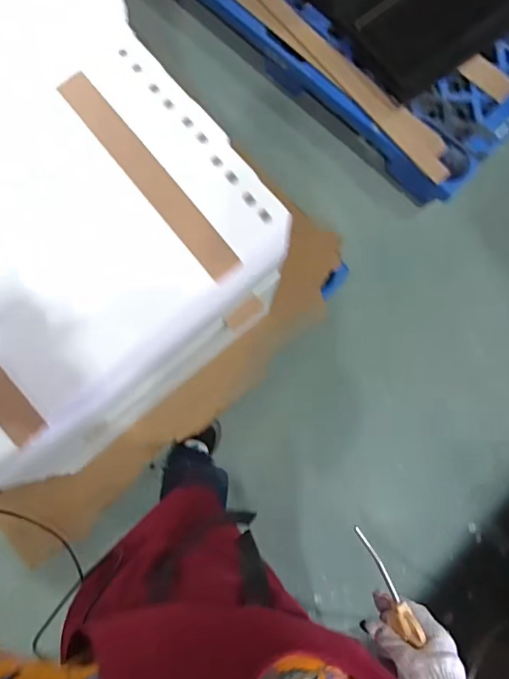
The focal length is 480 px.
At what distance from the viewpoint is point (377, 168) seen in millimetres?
1403

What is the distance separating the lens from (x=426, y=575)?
3.875 feet

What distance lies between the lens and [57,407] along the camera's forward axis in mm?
636

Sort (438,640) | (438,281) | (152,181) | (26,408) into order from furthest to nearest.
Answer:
(438,281) → (152,181) → (26,408) → (438,640)

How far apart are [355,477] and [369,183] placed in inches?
32.77

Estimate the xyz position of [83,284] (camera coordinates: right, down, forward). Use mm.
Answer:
(-229, -71, 649)

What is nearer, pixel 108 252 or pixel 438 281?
pixel 108 252

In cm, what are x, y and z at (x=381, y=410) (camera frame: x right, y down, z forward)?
(33.0, 18.9, 125.2)

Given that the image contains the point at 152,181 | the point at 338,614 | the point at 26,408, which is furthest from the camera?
the point at 338,614

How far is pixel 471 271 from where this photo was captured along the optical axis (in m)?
1.30

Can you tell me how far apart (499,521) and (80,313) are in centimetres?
114.1

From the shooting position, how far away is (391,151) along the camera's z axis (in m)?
1.36

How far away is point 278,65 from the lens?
4.677 ft

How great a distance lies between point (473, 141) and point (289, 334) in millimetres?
703

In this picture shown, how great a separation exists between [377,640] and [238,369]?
0.67 m

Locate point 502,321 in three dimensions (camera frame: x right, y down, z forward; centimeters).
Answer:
(65.5, -4.4, 128.8)

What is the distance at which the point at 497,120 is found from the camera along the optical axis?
1290mm

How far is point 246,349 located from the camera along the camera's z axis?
1111 millimetres

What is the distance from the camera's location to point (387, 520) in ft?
3.96

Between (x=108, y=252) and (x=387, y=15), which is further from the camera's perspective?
(x=387, y=15)

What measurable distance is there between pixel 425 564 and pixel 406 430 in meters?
0.34

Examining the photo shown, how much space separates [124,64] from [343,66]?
83.4 centimetres

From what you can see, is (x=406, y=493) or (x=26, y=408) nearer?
(x=26, y=408)
